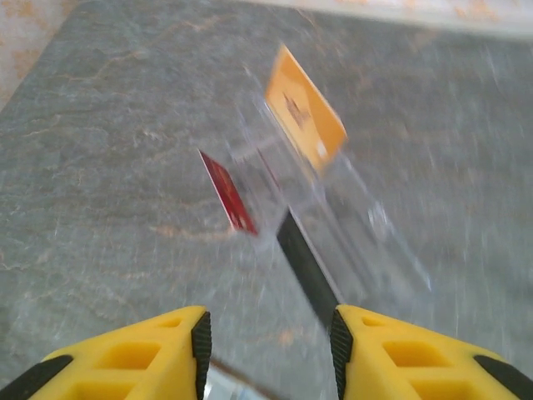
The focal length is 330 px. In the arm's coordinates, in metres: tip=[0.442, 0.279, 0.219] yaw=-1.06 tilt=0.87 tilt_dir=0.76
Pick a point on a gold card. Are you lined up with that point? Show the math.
Gold card: pixel (311, 124)
Where the gripper would land if lowered straight down: (337, 324)
Error right in the picture ≈ 0.003 m
Error up in the picture ≈ 0.129 m
Picture right, in the arm's axes = (cos(yaw), sin(yaw)) = (cos(-1.06), sin(-1.06)) = (0.489, -0.872)
Picture up, in the arm's axes = (-sin(yaw), cos(yaw)) = (0.872, 0.489)
Move = error right × picture right + error up × picture up = 0.003 × (0.489, -0.872) + 0.129 × (0.872, 0.489) = (0.114, 0.060) m
Target = tip + move = (0.442, 0.279) + (0.114, 0.060) = (0.556, 0.339) m
Length of the move = √(0.114² + 0.060²) = 0.129 m
Lined up (within 0.02 m)? 0.129 ≥ 0.02, so no
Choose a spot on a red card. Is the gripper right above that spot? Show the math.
Red card: pixel (241, 221)
Where the gripper would land if lowered straight down: (337, 324)
Error right in the picture ≈ -0.074 m
Error up in the picture ≈ 0.086 m
Picture right, in the arm's axes = (cos(yaw), sin(yaw)) = (cos(-1.06), sin(-1.06)) = (0.489, -0.872)
Picture up, in the arm's axes = (-sin(yaw), cos(yaw)) = (0.872, 0.489)
Move = error right × picture right + error up × picture up = -0.074 × (0.489, -0.872) + 0.086 × (0.872, 0.489) = (0.039, 0.107) m
Target = tip + move = (0.442, 0.279) + (0.039, 0.107) = (0.481, 0.386) m
Length of the move = √(0.039² + 0.107²) = 0.114 m
Lined up (within 0.02 m)? 0.114 ≥ 0.02, so no
